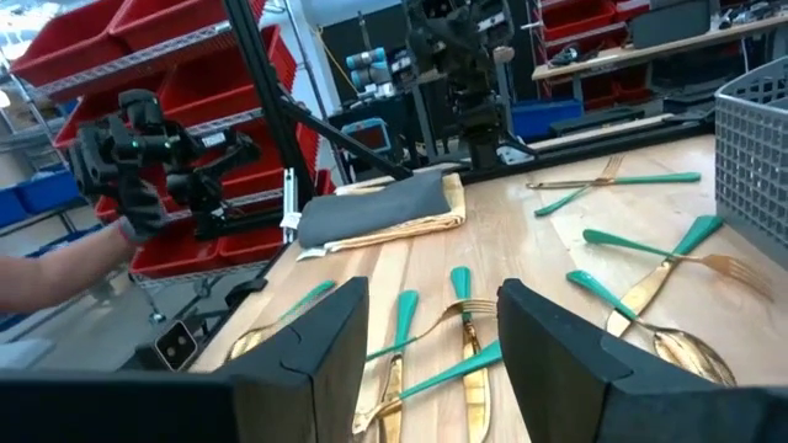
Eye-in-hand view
If the photo were rotated 180 degrees, would the gold fork at column 480, row 307 be to the right or left of the spoon at column 682, row 350?
=> Right.
Which edge of the spoon at column 682, row 350, left or right as the camera sees it, should a person grab to hold it at the end farthest from the gripper?
=> Right.
To put the teal handle at column 579, row 277 at the image centre by sliding the object itself, should it move right or left?
=> Left.
Which direction in the camera image, right or left, would you advise sending the gripper so it ends up farther from the teal handle at column 579, row 277?
=> Left.
